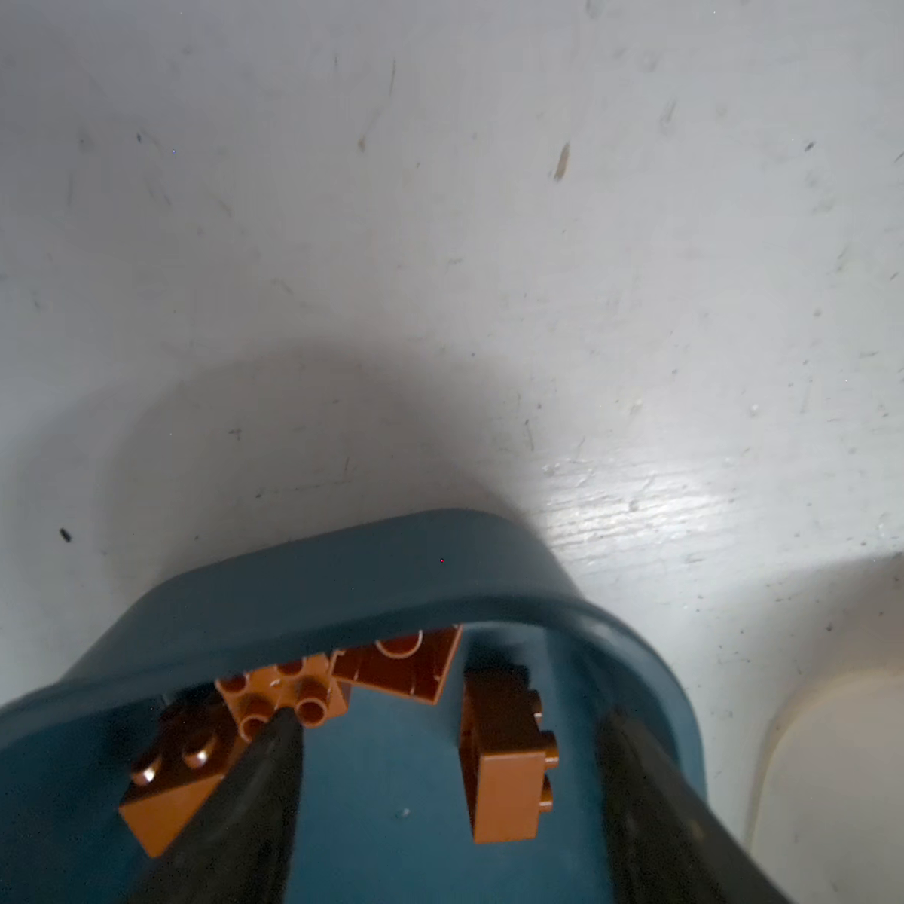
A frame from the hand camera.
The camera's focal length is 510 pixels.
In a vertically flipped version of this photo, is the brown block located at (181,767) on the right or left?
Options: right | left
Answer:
left
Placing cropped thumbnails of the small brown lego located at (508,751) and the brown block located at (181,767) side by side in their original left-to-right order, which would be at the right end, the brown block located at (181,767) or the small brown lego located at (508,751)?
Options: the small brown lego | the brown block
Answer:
the small brown lego
